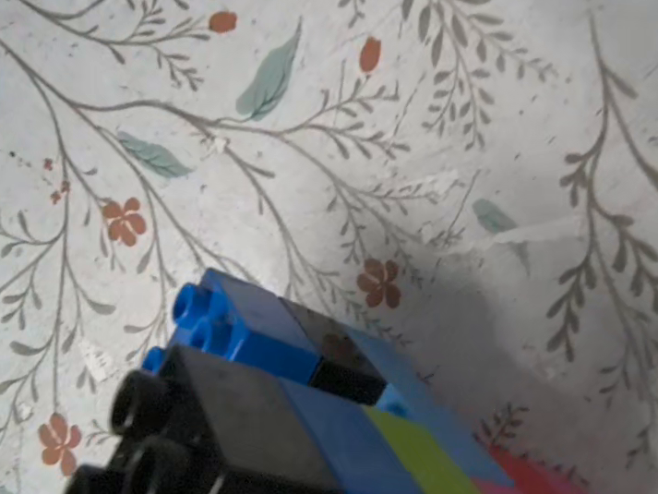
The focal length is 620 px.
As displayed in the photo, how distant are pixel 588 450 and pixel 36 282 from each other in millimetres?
185

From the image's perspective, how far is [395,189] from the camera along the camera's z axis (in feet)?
0.60

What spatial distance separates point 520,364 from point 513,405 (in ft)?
0.04

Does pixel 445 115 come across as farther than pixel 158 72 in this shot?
No

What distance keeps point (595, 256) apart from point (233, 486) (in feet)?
0.39

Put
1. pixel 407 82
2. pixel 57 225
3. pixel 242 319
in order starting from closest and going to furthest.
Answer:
pixel 242 319 → pixel 407 82 → pixel 57 225

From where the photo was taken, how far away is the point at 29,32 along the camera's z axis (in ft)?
0.77

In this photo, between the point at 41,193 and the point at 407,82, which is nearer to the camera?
the point at 407,82

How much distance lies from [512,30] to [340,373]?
10.1cm

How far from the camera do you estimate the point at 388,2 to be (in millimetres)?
186

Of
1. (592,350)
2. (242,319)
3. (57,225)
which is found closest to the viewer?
(242,319)

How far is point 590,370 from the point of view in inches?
6.21

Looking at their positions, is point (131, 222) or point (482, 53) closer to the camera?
point (482, 53)

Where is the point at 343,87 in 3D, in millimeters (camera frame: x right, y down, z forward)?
(6, -43, 190)

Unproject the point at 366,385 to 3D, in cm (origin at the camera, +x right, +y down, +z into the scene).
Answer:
(1.0, 3.0, 14.1)

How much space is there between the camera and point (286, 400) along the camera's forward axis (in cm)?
10.5

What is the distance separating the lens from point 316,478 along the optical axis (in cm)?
8.7

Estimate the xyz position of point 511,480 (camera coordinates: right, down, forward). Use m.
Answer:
(0.039, 0.047, 0.124)

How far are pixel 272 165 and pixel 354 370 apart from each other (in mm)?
79

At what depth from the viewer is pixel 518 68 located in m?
0.17

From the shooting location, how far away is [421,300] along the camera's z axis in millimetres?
177

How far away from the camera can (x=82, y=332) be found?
222 mm

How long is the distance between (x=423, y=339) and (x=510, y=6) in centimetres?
9.0
